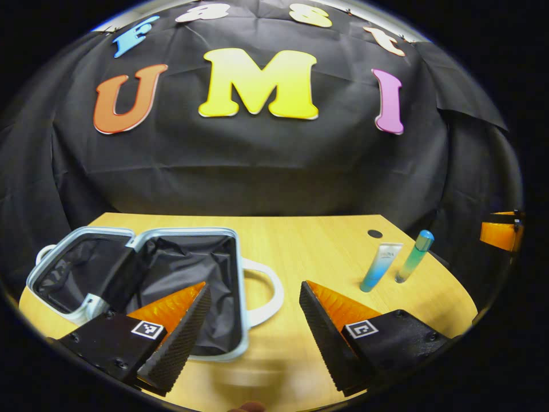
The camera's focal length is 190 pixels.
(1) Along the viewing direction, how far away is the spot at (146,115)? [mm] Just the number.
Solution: 408
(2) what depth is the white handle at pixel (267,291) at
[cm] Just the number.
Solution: 29.8
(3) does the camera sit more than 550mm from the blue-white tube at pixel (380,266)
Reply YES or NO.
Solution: NO
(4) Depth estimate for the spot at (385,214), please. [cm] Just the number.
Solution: 65.6
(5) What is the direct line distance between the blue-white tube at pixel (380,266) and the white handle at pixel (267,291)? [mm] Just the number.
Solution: 208
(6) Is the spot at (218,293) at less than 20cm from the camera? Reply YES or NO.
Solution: NO
